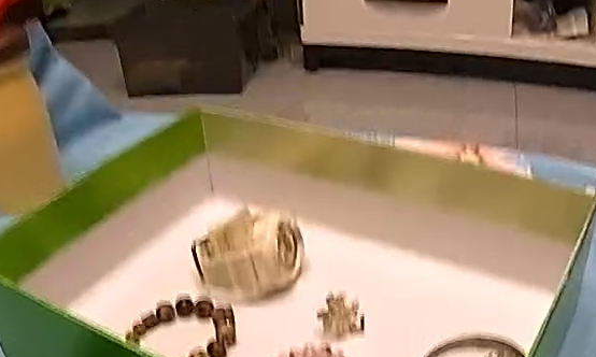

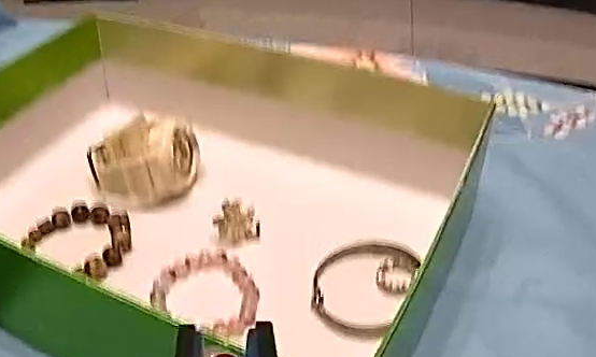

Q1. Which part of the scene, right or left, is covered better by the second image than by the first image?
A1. Right.

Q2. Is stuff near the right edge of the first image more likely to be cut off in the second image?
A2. No.

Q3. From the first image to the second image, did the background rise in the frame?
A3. Yes.

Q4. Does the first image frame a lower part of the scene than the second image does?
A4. No.

